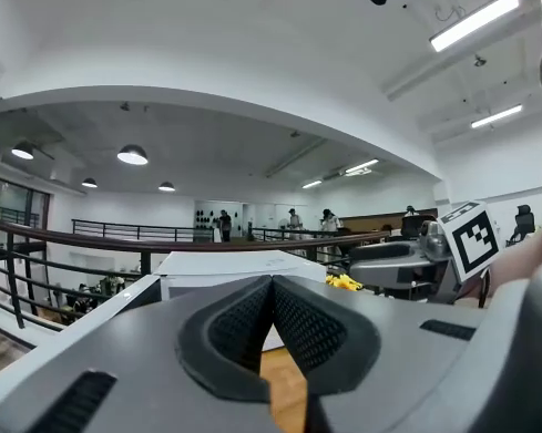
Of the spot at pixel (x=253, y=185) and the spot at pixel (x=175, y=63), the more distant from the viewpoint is the spot at pixel (x=253, y=185).
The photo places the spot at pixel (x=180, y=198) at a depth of 4.88 m.
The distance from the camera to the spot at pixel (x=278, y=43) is 1.34 m.
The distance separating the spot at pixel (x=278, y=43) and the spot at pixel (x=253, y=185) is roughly 4.25 m.
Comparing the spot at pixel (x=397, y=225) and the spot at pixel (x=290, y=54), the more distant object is the spot at pixel (x=397, y=225).
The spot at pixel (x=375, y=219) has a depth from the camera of 4.55 m.
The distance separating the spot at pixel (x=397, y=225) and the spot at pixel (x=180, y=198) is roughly 6.57 m.
